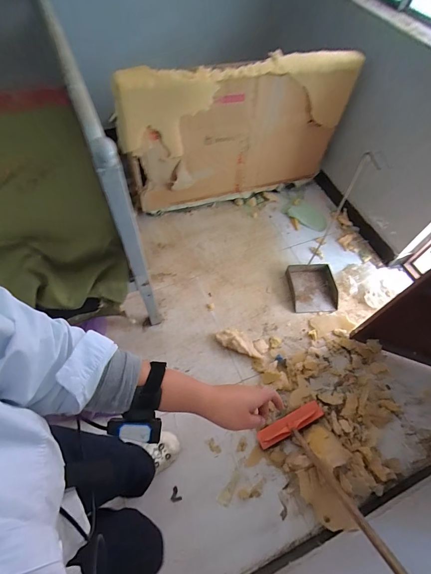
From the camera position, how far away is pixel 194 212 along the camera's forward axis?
167.1 cm

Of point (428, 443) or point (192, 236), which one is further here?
point (192, 236)

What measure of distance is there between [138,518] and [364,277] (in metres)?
1.406

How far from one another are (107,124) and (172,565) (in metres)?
1.663

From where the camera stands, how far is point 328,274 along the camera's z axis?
4.947ft

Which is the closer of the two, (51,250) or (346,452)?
(51,250)

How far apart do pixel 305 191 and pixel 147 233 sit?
3.285 feet

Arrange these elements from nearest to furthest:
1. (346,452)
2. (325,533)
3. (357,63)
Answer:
(325,533), (346,452), (357,63)

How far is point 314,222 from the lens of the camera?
1.692 metres

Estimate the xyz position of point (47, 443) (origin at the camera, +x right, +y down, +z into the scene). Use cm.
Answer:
(-14.9, 13.9, 25.8)

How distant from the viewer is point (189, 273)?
58.80 inches

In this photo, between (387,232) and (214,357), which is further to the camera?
(387,232)

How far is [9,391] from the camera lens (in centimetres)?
25.4

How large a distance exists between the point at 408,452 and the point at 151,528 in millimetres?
1029

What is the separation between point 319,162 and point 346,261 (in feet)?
2.007

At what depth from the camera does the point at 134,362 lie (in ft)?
1.210

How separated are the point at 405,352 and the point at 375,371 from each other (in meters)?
0.165

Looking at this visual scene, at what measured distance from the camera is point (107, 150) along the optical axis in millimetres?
613

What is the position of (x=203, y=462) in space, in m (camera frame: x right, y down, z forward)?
(-0.044, 0.666, 1.100)

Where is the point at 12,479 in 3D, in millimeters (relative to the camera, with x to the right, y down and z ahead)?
(-143, 136, 205)

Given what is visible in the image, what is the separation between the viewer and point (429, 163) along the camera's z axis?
4.254 feet

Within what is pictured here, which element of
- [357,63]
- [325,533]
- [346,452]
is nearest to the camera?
[325,533]

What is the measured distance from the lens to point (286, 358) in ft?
4.262
